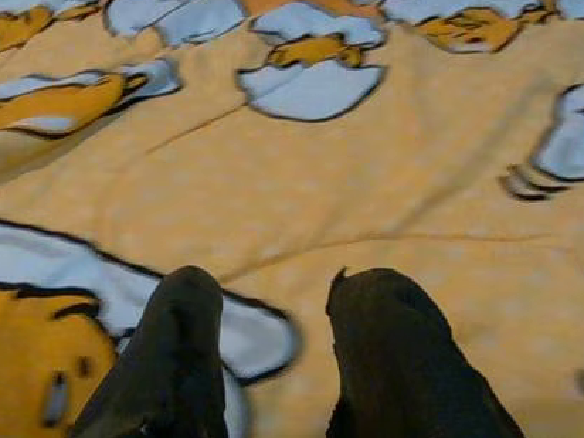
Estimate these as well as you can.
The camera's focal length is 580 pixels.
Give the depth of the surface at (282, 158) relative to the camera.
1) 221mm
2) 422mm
2
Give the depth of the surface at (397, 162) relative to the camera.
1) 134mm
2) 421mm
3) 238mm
2
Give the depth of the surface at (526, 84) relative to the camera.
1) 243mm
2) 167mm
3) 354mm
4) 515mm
4
